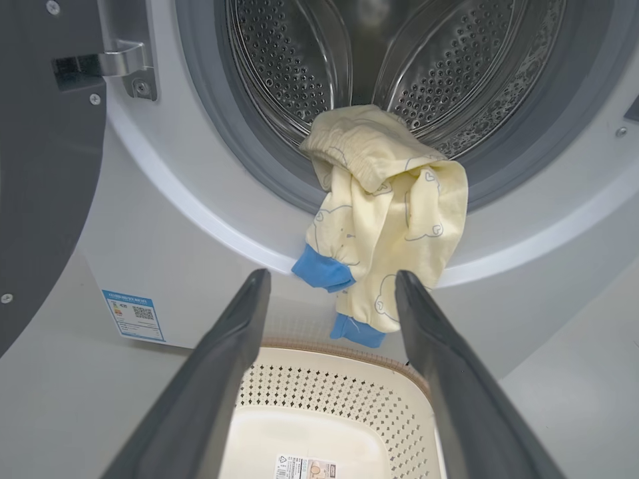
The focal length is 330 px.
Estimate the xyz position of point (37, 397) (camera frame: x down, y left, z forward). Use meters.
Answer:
(0.223, 0.397, 0.460)

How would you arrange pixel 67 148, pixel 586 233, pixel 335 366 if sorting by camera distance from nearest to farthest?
pixel 67 148
pixel 586 233
pixel 335 366

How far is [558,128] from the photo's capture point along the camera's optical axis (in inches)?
10.16

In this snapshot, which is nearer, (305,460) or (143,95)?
(143,95)

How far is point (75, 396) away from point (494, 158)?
24.38 inches

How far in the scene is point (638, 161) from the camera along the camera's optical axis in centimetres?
26.2

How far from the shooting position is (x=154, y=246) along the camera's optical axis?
0.34m

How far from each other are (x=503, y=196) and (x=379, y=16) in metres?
0.38

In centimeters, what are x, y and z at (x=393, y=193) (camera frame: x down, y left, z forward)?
(-4.5, -7.3, 31.6)

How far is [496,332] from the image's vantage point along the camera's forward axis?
424 millimetres

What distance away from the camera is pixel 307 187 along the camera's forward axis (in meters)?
0.31

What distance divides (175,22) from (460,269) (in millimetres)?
346

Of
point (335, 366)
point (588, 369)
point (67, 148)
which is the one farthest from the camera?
point (588, 369)

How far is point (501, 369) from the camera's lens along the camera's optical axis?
489 mm

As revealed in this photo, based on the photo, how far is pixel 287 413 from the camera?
0.48 m

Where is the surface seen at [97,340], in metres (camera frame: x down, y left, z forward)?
(0.157, 0.344, 0.514)

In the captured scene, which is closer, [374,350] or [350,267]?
[350,267]

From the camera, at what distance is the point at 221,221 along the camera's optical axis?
0.34 metres

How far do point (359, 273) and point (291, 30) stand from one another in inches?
17.13

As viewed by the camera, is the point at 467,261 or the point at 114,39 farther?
the point at 467,261

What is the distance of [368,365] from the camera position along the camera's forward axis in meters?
0.42

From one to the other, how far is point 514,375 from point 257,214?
538 mm

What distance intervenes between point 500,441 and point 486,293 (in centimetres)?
35.1
